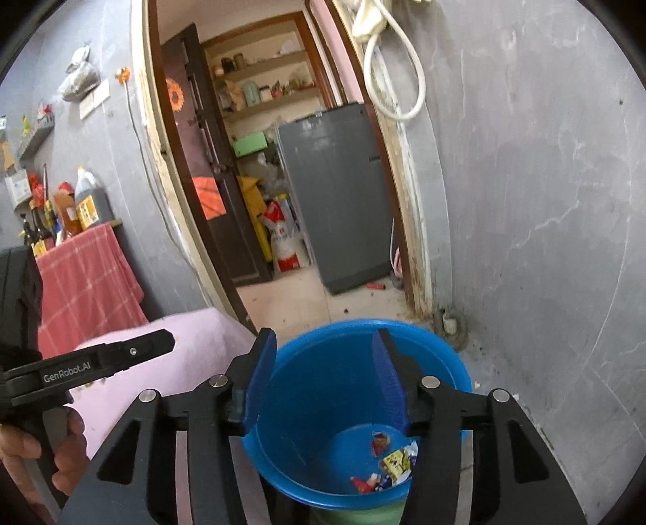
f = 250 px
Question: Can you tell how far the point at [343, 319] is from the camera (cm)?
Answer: 106.2 centimeters.

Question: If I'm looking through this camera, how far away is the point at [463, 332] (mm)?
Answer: 737 millimeters.

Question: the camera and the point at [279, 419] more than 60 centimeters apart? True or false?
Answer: False.

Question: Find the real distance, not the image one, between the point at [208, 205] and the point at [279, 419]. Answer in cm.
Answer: 142.2 centimeters.

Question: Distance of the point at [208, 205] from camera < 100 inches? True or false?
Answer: True.

